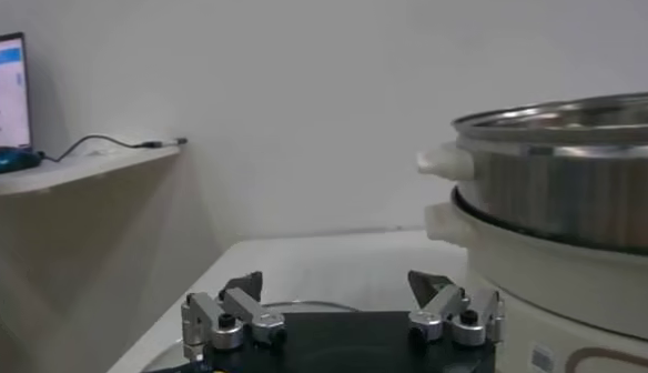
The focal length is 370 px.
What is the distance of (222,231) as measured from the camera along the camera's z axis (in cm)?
79.0

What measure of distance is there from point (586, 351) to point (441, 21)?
21.76 inches

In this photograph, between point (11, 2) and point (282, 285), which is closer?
point (282, 285)

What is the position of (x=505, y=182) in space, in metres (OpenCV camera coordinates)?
(0.131, -0.003, 0.267)

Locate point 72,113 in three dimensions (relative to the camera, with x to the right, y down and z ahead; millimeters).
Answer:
(-556, -160, 791)

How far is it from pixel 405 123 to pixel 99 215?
71.7 cm

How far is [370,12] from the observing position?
649mm

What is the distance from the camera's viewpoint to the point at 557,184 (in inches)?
9.23

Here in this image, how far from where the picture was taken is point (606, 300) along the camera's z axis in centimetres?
22.8

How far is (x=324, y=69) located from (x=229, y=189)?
1.019 feet

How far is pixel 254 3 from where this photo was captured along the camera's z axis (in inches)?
26.67

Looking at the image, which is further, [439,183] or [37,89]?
[37,89]

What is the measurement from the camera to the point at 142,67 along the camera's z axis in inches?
29.18

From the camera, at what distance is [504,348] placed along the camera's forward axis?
0.969 ft

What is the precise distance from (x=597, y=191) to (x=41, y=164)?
0.72 m

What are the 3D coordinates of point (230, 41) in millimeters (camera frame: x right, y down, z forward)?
(-180, -277, 700)

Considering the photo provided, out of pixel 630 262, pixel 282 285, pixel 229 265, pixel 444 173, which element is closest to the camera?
pixel 630 262

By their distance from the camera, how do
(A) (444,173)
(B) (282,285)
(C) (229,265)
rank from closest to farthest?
(A) (444,173) < (B) (282,285) < (C) (229,265)

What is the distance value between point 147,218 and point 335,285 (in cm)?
51.1

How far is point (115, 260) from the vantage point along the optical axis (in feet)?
2.81

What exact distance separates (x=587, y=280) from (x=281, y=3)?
0.64m

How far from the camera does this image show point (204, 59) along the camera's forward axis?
716 mm

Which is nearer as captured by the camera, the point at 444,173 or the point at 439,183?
the point at 444,173
